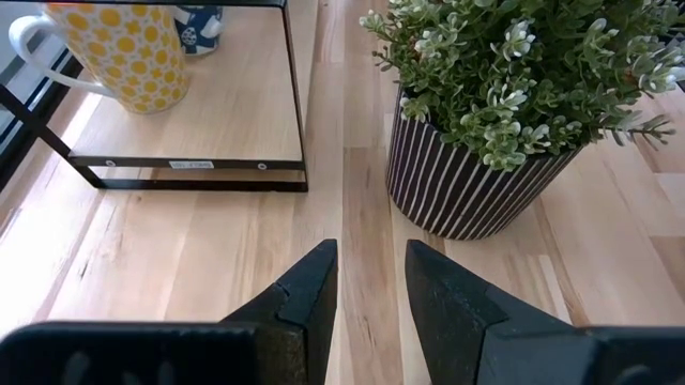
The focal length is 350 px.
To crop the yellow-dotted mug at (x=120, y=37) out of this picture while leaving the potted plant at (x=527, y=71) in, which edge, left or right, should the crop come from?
left
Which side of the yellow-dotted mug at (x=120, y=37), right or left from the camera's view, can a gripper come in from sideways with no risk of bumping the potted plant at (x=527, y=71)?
left
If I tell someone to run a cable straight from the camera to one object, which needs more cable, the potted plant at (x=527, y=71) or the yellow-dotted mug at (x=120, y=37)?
the yellow-dotted mug
